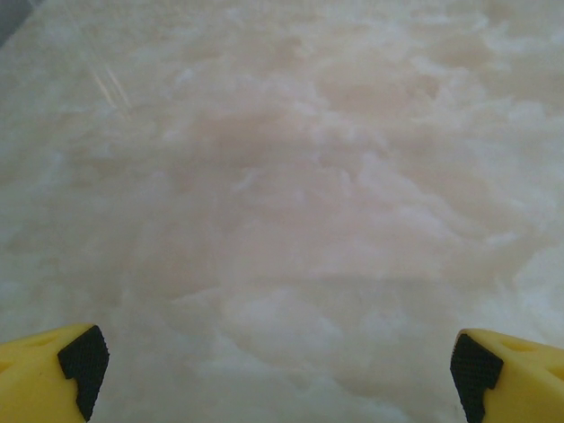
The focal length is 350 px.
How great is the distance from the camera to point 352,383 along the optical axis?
123mm

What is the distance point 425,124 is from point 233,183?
10.7 centimetres

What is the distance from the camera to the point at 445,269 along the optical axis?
143 millimetres

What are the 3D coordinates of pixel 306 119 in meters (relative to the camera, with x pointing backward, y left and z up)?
(-0.201, -0.014, 0.052)

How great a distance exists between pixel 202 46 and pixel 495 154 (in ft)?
0.671

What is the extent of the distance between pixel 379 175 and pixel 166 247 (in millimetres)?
107

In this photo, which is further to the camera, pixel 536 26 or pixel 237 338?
pixel 536 26

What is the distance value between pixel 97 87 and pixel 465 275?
9.84 inches

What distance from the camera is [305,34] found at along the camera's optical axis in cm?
25.2

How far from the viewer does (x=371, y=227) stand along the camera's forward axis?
15.8 centimetres

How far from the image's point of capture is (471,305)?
13.4 centimetres

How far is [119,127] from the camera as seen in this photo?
8.42 inches

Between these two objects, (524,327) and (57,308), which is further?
(57,308)

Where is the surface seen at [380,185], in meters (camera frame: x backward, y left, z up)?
(-0.170, -0.047, 0.012)

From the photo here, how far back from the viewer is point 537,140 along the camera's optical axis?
0.177 m

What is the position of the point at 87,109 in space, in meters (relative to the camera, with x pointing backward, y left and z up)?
(-0.227, 0.127, 0.067)

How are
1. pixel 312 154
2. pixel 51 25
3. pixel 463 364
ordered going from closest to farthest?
pixel 463 364 < pixel 312 154 < pixel 51 25

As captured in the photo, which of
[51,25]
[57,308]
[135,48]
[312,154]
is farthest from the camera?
[51,25]

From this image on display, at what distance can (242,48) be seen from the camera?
0.820 feet

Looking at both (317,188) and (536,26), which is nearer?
(317,188)

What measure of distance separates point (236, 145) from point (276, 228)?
0.195 ft

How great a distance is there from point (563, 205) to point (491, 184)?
1.15 inches

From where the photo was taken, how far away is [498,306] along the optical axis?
5.25 inches
